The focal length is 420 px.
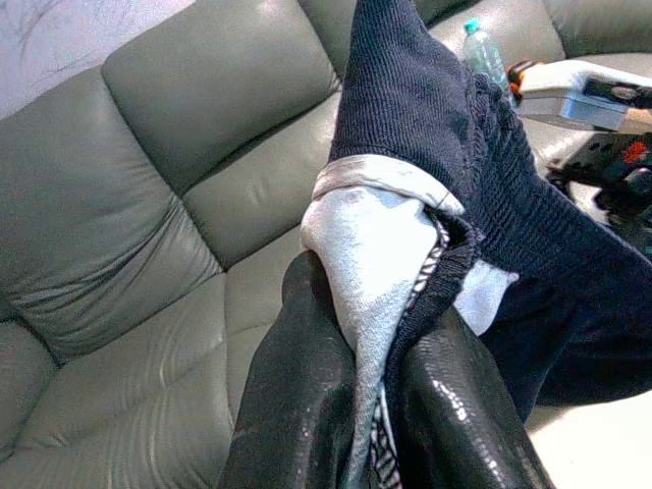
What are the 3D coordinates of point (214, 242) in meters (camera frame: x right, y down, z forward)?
(-0.293, -0.002, 1.058)

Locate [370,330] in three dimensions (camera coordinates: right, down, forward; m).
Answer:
(0.006, 0.013, 0.063)

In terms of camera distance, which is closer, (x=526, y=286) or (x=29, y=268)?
(x=526, y=286)

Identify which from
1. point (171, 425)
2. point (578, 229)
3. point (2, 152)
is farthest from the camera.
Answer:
point (2, 152)

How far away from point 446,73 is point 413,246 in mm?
43

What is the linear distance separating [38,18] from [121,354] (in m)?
0.797

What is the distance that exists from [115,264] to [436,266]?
3.520 feet

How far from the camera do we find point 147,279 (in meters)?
1.015

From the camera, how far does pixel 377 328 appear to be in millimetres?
63

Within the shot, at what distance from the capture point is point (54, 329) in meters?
1.001

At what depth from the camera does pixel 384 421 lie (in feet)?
0.204

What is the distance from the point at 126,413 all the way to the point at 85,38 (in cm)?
86.6

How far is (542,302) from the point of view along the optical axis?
0.397 ft

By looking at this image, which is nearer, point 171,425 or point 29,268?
point 171,425

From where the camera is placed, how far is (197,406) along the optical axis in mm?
731

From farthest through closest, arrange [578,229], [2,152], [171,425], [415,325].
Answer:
[2,152]
[171,425]
[578,229]
[415,325]

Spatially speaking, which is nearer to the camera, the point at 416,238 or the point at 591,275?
the point at 416,238

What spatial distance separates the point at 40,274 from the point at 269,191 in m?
0.577

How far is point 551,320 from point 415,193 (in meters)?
0.082

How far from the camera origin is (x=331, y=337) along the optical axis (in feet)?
0.205

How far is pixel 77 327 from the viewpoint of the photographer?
99.5 cm

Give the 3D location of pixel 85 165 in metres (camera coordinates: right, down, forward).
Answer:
(-0.567, -0.182, 0.955)

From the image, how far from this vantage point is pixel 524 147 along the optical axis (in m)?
0.104
